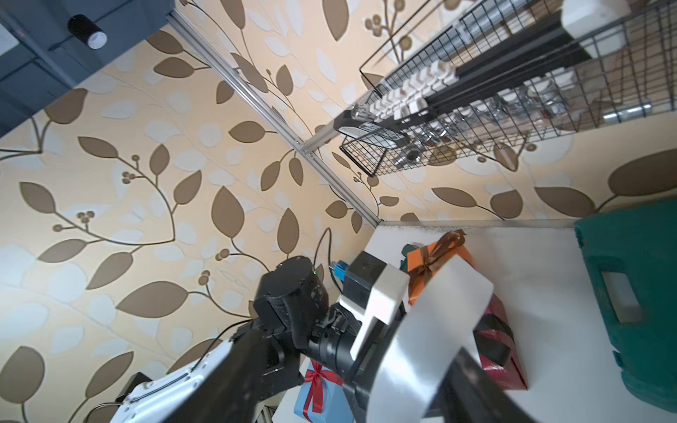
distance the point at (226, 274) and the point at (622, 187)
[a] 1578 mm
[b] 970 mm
b
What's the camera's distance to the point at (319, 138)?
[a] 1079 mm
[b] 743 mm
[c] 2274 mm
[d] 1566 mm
b
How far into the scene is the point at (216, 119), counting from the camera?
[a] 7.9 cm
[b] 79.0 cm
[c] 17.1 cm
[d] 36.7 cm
b
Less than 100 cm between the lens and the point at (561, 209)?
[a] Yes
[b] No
a
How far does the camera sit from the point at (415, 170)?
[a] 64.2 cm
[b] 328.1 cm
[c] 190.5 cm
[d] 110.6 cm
a
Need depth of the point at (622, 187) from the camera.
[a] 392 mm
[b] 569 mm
a
